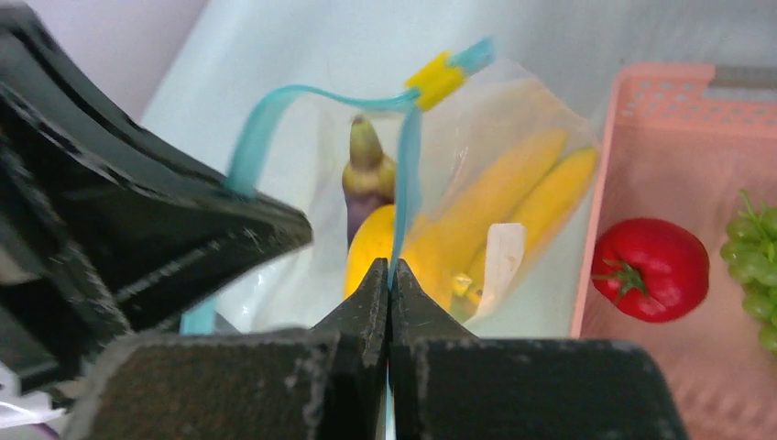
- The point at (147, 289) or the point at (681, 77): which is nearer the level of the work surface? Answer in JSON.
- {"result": "point at (681, 77)"}
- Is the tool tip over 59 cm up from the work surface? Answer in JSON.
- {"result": false}
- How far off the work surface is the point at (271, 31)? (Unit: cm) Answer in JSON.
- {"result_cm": 0.0}
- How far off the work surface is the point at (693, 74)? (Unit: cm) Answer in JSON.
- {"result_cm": 8.3}
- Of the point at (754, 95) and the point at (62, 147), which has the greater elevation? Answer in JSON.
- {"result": "point at (62, 147)"}
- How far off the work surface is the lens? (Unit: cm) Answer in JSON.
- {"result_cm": 40.4}
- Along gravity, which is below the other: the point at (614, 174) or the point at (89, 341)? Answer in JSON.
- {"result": "point at (614, 174)"}
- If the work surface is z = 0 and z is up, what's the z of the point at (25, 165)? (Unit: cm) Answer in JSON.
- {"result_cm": 34.1}
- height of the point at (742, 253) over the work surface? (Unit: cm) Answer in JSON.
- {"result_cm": 3.9}
